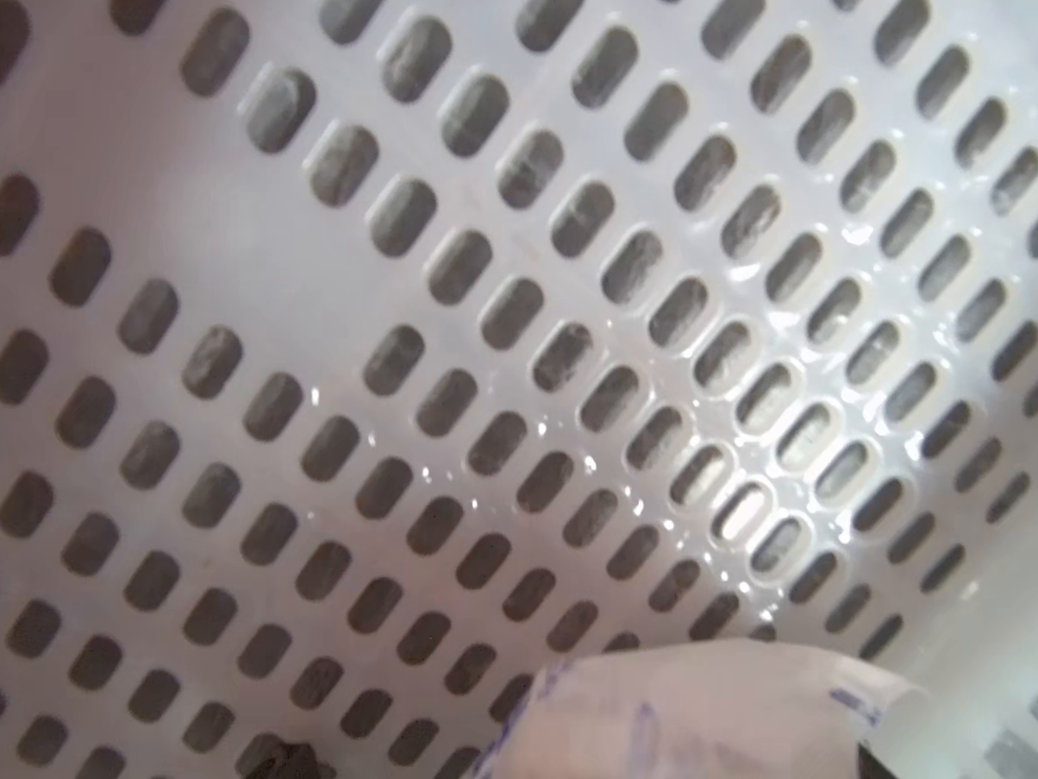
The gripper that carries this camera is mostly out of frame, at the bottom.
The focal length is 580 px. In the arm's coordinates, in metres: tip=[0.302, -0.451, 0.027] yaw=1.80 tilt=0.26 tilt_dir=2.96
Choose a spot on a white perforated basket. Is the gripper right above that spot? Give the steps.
White perforated basket: at (372, 315)
Spot straight below the gripper: (559, 735)
Gap right in the picture ≈ -0.025 m
Gap up in the picture ≈ 0.068 m
Picture right, in the arm's axes = (cos(yaw), sin(yaw)) = (cos(1.80), sin(1.80)) = (-0.227, 0.974)
Picture up, in the arm's axes = (-sin(yaw), cos(yaw)) = (-0.974, -0.227)
Move = gap right · picture right + gap up · picture up = -0.025 · (-0.227, 0.974) + 0.068 · (-0.974, -0.227) = (-0.061, -0.040) m
Goal = tip + move = (0.302, -0.451) + (-0.061, -0.040) = (0.241, -0.491) m
Distance to move = √((-0.061)² + (-0.040)²) = 0.073 m
Lined up (within 0.02 m)? 0.073 ≥ 0.02, so no
